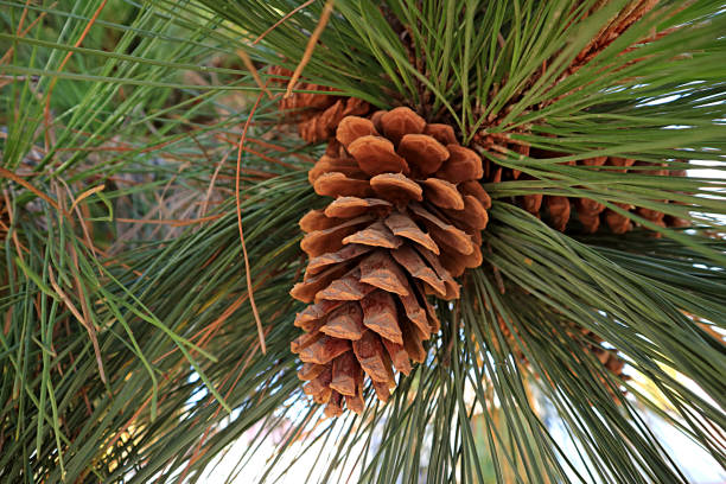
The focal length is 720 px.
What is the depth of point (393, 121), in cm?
33.3
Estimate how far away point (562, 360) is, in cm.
34.7
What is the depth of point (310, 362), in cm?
30.7
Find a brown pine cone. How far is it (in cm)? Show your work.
Pixel: (383, 250)
Endpoints: (333, 414), (421, 118)
Size in pixels = √((421 − 333)² + (414 − 118)²) = 309 px
Physical size ≈ 14.0 cm
Distance = focal length × physical size / size in pixels = 720 × 14.0 / 309 = 32.6 cm
